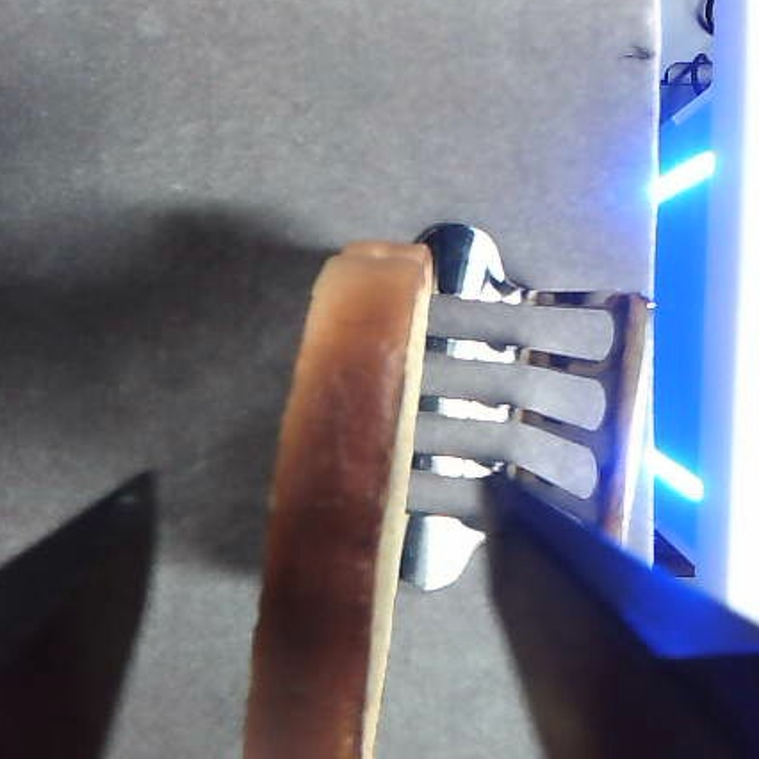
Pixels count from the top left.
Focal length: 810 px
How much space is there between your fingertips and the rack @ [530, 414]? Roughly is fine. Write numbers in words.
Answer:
fifteen centimetres
